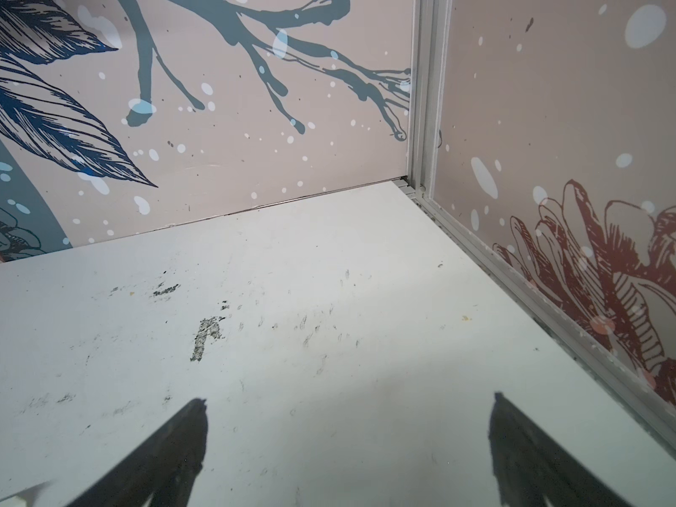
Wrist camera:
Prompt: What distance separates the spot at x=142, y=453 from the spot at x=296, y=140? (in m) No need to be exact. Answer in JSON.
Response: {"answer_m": 0.44}

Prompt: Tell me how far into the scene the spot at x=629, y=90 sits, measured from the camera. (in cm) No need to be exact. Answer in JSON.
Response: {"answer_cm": 20}

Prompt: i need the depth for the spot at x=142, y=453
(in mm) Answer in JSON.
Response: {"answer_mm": 72}

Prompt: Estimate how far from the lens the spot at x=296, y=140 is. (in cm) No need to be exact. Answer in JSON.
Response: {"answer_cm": 46}

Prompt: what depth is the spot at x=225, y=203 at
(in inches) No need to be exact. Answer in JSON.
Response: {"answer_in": 19}

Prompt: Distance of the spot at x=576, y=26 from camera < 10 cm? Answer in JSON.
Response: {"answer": false}

